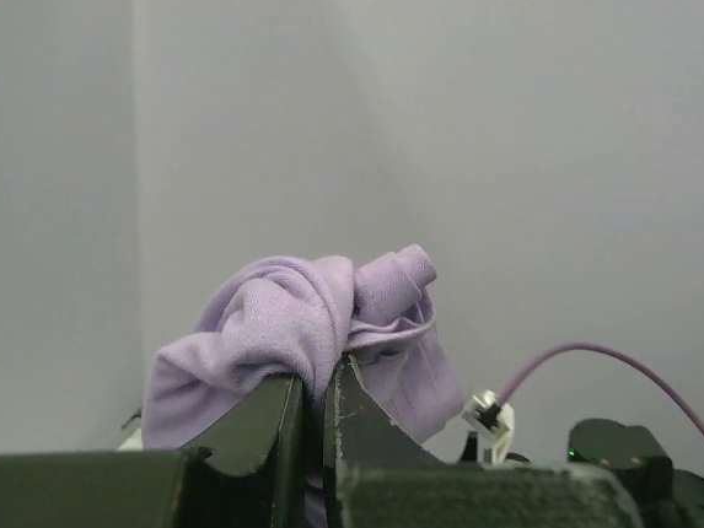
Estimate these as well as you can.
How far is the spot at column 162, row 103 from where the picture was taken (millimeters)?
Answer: 744 mm.
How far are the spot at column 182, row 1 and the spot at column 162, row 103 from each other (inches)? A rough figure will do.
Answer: 6 in.
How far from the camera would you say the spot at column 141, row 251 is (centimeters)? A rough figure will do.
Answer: 84 cm.
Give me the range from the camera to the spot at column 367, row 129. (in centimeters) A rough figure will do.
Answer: 69 cm.
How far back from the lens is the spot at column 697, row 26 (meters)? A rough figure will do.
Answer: 0.56 m.
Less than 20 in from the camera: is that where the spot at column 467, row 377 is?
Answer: No.
